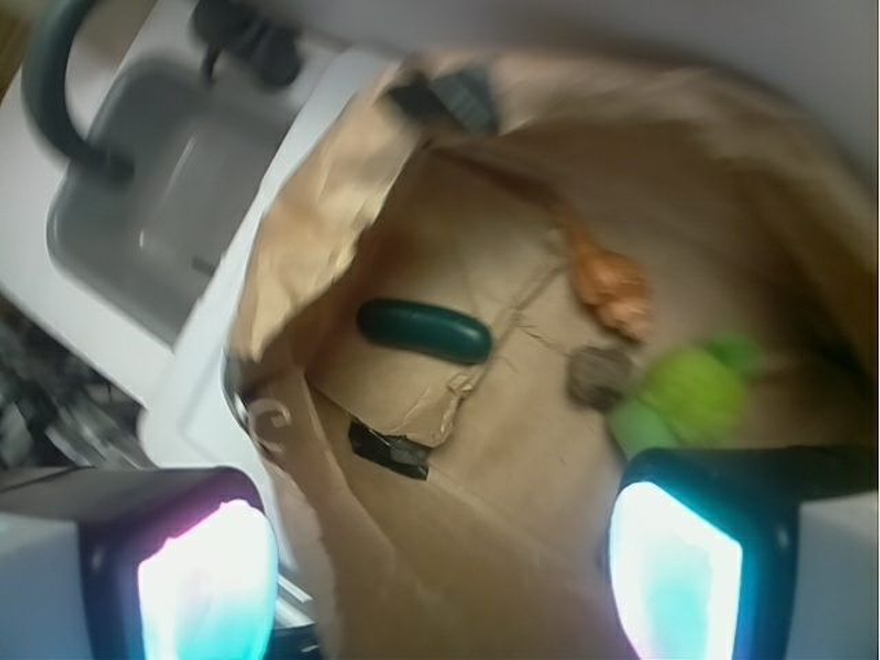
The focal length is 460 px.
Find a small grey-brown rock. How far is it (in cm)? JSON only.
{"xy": [601, 376], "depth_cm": 21.2}
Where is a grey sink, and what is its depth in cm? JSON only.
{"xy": [153, 179], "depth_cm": 31.3}
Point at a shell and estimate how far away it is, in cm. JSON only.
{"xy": [608, 283], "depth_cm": 21.6}
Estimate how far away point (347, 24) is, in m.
0.258
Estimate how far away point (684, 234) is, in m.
0.231
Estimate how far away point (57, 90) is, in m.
0.185
